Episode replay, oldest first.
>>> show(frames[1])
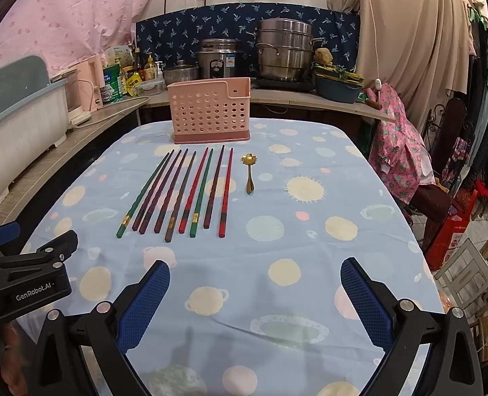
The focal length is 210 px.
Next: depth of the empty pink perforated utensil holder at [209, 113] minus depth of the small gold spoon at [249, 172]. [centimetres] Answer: About 7.1 cm
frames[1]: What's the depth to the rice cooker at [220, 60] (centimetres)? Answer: About 88.5 cm
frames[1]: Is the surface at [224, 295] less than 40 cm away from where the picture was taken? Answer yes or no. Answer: Yes
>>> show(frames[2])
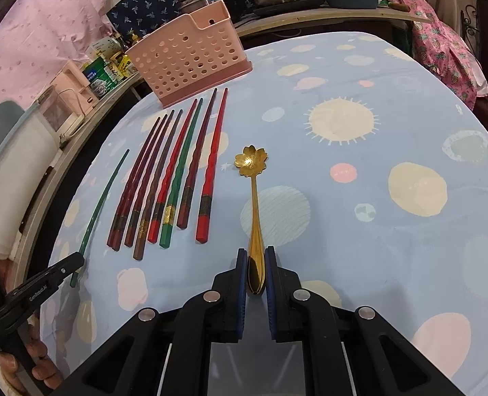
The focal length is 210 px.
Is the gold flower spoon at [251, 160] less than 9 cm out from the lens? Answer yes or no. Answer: No
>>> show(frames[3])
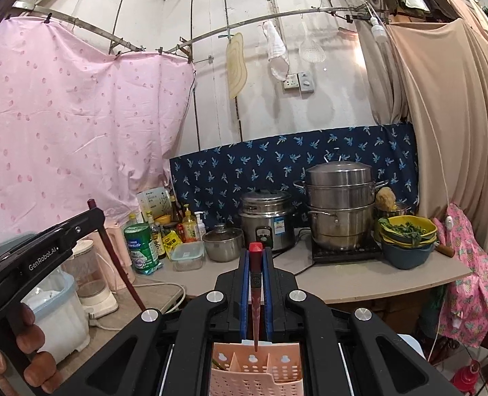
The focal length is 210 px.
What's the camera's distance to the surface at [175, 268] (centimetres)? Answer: About 87.7 cm
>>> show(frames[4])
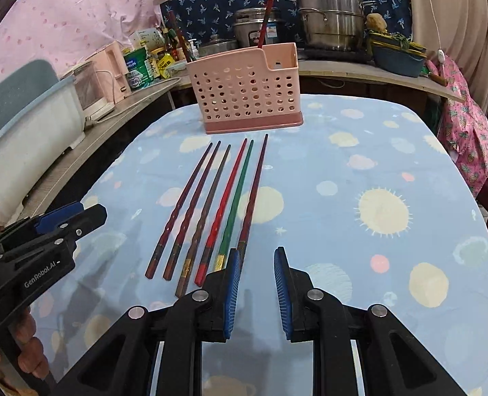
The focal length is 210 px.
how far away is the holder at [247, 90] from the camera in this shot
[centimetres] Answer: About 31.6 cm
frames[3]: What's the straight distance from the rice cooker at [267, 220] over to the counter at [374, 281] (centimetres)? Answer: About 48.9 cm
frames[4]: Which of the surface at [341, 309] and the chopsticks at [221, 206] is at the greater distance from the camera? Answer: The chopsticks at [221, 206]
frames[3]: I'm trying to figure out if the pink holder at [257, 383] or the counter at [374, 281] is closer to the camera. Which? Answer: The pink holder
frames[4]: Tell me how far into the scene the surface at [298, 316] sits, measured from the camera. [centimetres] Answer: About 6.7 cm
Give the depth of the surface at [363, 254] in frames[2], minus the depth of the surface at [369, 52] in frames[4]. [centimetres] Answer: -50.1 cm
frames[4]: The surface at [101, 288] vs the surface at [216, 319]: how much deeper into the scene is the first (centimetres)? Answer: About 12.2 cm
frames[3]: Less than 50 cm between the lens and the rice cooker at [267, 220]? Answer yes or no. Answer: No
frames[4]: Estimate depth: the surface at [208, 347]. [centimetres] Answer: About 13.7 cm
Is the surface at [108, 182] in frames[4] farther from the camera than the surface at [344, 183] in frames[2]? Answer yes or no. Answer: Yes
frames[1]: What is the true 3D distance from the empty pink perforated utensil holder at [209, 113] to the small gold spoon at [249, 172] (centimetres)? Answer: About 18.5 cm
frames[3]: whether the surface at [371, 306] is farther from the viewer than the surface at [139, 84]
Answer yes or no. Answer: No
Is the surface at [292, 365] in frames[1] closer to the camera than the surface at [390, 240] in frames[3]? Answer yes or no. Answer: Yes
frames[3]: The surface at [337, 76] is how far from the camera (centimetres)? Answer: About 101.1 cm
